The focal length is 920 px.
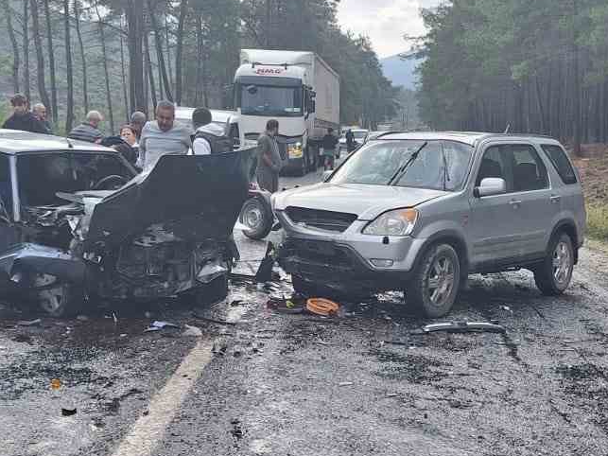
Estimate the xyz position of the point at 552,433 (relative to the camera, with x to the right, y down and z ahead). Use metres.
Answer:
(1.40, 1.16, 5.10)

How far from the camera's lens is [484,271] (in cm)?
932

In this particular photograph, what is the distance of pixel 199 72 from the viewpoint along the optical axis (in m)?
61.8

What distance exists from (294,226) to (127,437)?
13.8 ft

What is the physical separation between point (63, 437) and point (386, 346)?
3.14 metres

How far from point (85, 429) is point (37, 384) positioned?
994 mm

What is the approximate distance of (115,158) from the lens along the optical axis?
30.2ft

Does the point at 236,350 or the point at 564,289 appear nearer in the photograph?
the point at 236,350

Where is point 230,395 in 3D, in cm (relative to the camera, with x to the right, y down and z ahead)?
(-45, 104, 567)

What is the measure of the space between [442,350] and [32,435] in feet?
11.4

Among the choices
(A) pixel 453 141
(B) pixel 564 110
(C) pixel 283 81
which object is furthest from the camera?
(B) pixel 564 110

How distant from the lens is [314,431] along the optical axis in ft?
16.4

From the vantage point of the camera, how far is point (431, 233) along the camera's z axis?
8421mm

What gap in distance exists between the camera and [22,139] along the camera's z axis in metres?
8.89

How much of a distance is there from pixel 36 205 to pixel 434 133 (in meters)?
4.20

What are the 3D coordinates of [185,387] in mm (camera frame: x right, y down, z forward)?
(-749, 1013, 5846)

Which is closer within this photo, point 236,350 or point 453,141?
point 236,350

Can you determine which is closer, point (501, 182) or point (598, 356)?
point (598, 356)

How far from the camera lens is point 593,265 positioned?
43.2 ft

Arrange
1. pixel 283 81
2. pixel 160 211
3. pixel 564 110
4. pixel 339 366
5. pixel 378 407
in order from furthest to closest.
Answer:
1. pixel 564 110
2. pixel 283 81
3. pixel 160 211
4. pixel 339 366
5. pixel 378 407

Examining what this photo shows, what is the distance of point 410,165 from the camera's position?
31.4 feet

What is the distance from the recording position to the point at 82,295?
307 inches

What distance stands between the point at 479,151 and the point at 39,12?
46121mm
